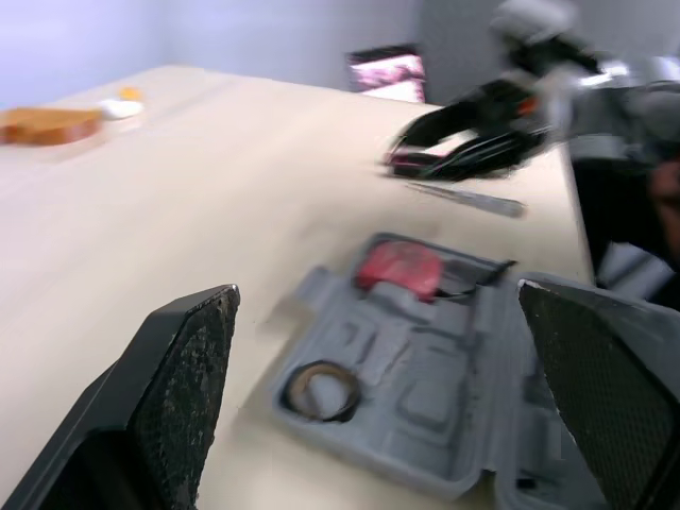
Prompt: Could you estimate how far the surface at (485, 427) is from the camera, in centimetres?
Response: Somewhere near 21.3 centimetres.

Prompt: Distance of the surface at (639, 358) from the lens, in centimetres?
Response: 6.2 centimetres.

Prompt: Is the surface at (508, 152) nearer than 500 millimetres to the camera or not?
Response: yes

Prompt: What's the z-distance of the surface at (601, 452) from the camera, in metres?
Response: Its depth is about 0.072 metres.

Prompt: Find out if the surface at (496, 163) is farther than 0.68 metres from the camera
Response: no

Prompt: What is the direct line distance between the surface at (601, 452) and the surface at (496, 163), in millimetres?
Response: I'd say 264 millimetres.

